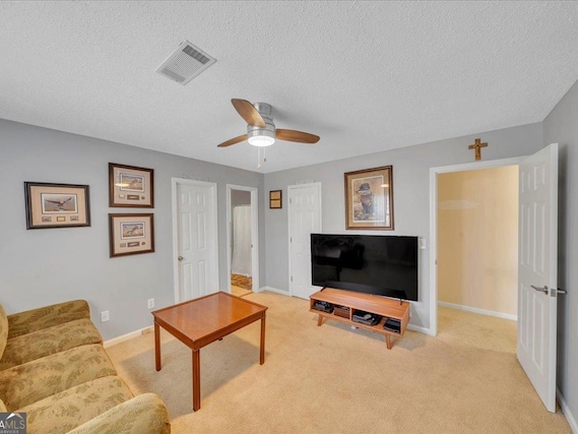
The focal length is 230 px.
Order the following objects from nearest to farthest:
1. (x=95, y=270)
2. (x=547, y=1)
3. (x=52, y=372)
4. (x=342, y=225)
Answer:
1. (x=547, y=1)
2. (x=52, y=372)
3. (x=95, y=270)
4. (x=342, y=225)

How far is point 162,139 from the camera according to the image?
2628 millimetres

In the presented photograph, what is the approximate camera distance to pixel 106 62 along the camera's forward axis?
1.31 m

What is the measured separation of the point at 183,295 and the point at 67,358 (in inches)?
70.2

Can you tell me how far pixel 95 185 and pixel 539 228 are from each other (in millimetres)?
4168

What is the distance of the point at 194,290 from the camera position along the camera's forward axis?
141 inches

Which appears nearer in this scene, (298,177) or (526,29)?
(526,29)

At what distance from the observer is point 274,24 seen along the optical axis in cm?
107

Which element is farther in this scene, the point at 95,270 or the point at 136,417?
the point at 95,270

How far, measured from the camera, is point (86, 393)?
1342 mm

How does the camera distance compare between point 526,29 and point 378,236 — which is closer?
point 526,29

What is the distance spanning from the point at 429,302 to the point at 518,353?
0.82m

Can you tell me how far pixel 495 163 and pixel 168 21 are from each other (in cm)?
304

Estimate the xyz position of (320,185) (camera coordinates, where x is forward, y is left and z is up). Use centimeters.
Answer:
(379, -51, 51)

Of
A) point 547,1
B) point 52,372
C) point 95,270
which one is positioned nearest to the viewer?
point 547,1

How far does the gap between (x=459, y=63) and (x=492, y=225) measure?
288 cm

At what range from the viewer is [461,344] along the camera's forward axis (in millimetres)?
2630

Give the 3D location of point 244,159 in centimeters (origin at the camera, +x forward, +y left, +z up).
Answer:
(347, 67, 86)

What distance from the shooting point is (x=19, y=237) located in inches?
83.3

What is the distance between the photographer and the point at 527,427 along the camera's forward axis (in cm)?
159

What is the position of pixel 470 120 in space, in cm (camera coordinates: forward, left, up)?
(220, -169, 90)

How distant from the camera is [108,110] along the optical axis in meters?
1.90

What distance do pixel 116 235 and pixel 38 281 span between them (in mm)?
739
